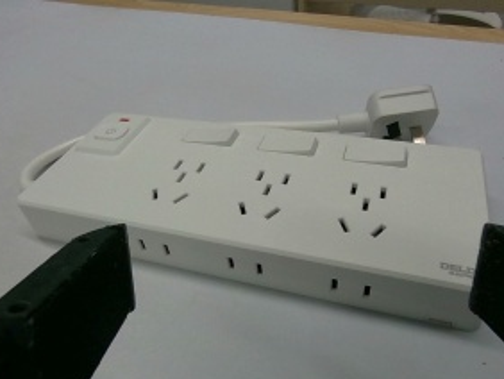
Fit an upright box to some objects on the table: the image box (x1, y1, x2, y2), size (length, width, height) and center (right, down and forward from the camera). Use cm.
- white power strip: [18, 114, 488, 329], [20.7, 8.4, 2.7], [-0.2, 0.5, 19.1] cm

